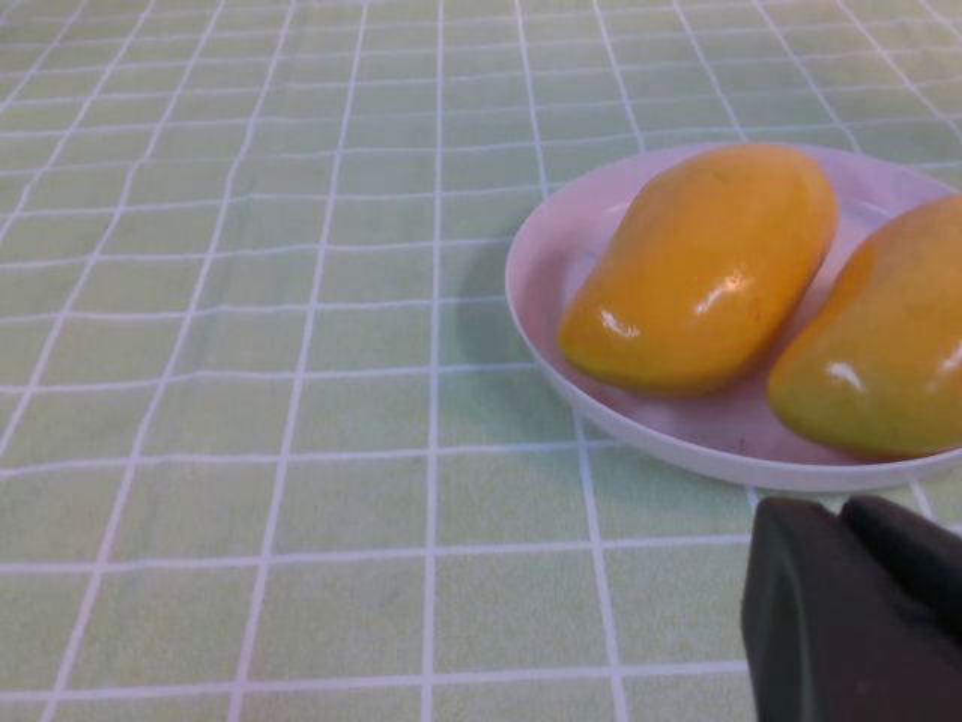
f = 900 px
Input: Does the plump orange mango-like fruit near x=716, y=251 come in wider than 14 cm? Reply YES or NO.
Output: NO.
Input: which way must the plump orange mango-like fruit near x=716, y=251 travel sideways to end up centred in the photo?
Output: left
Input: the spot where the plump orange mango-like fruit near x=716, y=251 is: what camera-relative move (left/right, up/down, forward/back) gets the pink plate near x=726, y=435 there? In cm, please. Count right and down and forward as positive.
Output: (-1, -6, -1)
